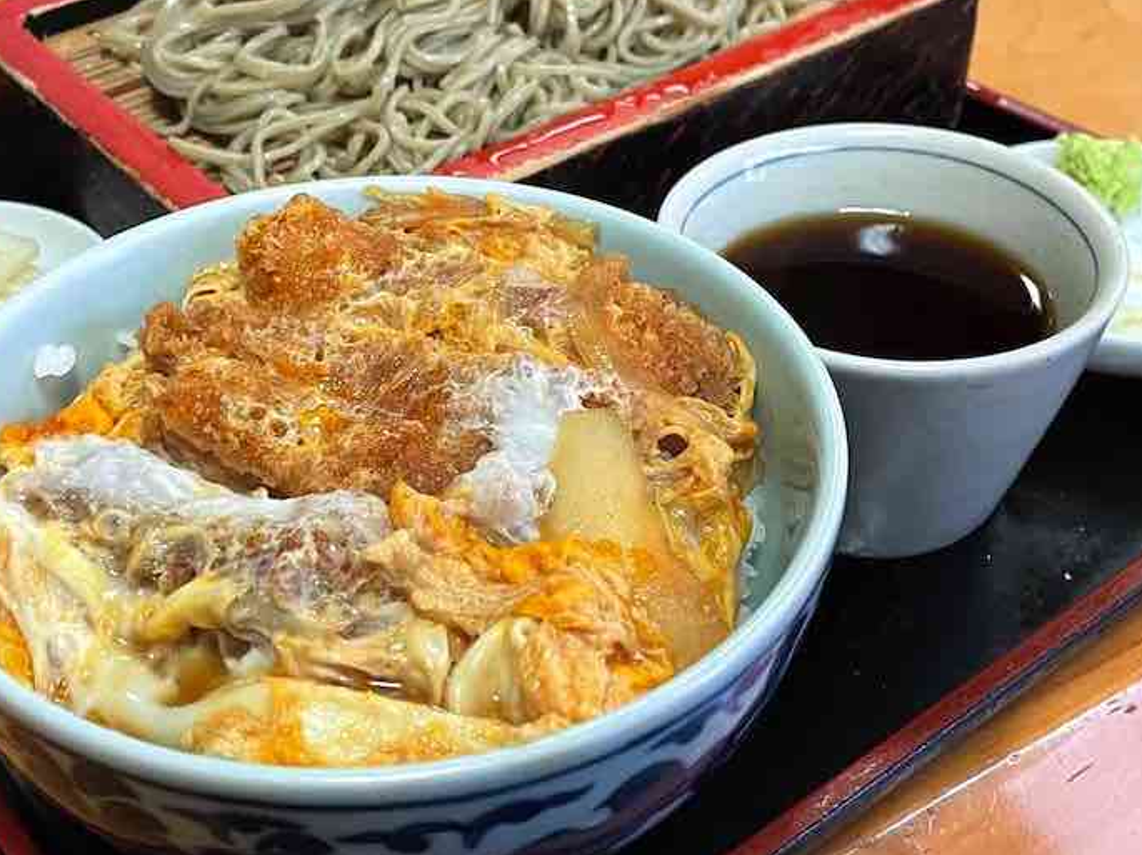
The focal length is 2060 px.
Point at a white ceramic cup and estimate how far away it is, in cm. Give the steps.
Pixel: (929, 404)
Endpoints: (849, 124), (1002, 494)
Apparent size = √((1002 − 849)² + (494 − 124)²) = 400 px
Real size ≈ 8.2 cm
Distance from the camera = focal length × real size / apparent size = 2060 × 8.2 / 400 = 42.2 cm
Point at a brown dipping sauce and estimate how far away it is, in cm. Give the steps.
Pixel: (896, 285)
Endpoints: (722, 252), (1052, 315)
Apparent size = √((1052 − 722)² + (315 − 252)²) = 336 px
Real size ≈ 7.2 cm
Distance from the camera = focal length × real size / apparent size = 2060 × 7.2 / 336 = 44.1 cm
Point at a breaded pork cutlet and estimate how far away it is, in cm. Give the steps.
Pixel: (394, 344)
Endpoints: (24, 429), (719, 329)
Apparent size = √((719 − 24)² + (429 − 329)²) = 702 px
Real size ≈ 12.5 cm
Distance from the camera = focal length × real size / apparent size = 2060 × 12.5 / 702 = 36.7 cm
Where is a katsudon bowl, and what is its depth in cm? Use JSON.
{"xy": [379, 804], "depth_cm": 29.3}
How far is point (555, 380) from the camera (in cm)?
35.7
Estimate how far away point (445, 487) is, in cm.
34.1
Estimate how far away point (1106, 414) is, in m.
0.46
